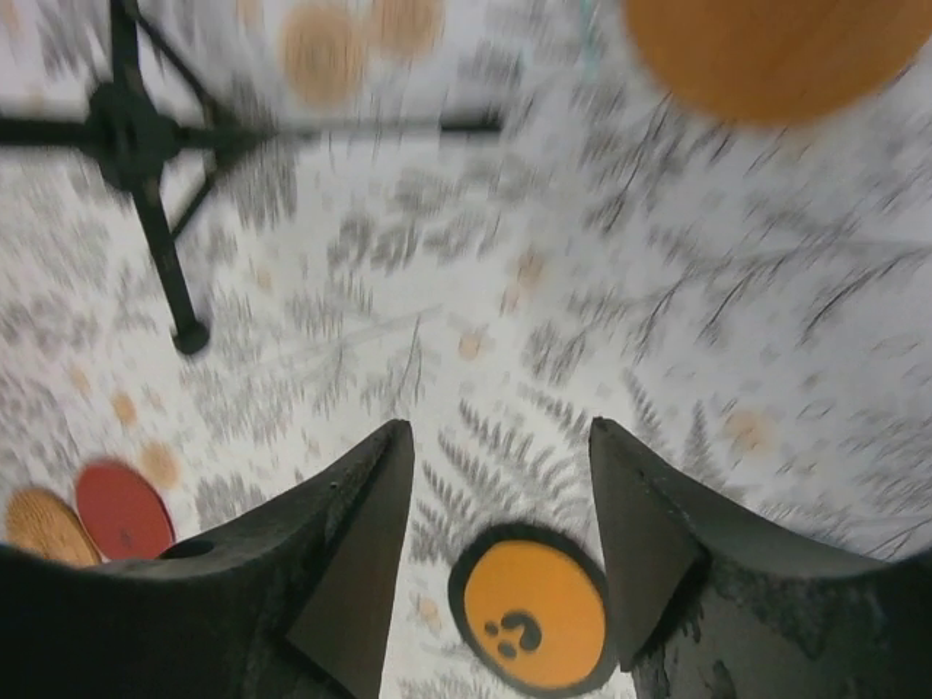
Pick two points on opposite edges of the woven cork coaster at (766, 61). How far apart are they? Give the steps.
Real size: about 7.3 cm
Edges: (644, 62), (909, 62)
Size in pixels = 909 - 644 = 265 px
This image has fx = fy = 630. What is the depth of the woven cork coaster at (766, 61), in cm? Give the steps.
Distance = focal length * real size / size in pixels = 630 * 7.3 / 265 = 17.4 cm
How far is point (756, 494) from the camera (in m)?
0.224
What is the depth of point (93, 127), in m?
0.202
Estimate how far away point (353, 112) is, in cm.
24.7
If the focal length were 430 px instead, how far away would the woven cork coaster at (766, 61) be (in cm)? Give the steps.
Distance = focal length * real size / size in pixels = 430 * 7.3 / 265 = 11.8 cm
